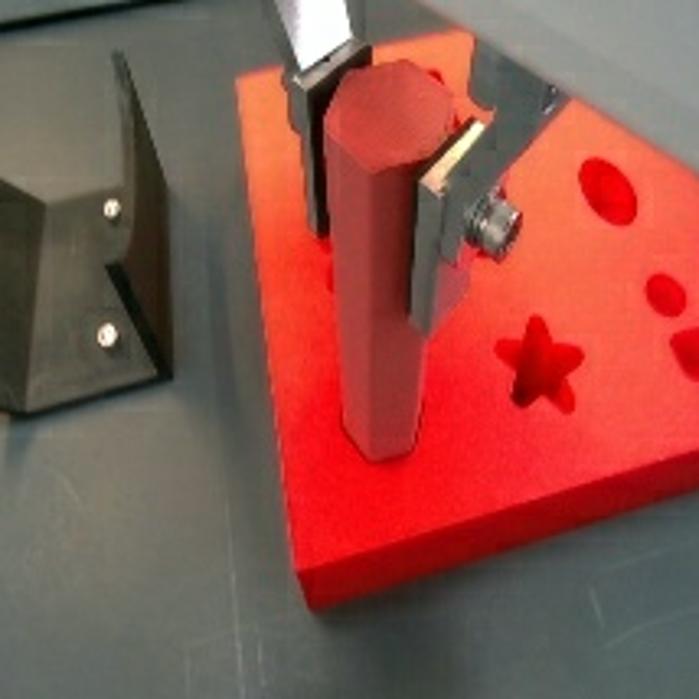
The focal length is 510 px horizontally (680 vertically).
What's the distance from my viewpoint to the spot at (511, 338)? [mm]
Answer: 222 mm.
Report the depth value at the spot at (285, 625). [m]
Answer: 0.221 m.
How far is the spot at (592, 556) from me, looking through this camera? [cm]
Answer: 22.9 cm.
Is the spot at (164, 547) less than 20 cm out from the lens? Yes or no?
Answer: No.
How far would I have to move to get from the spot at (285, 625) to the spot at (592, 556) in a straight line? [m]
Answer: 0.141 m.
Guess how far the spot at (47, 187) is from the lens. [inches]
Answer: 13.5 in.
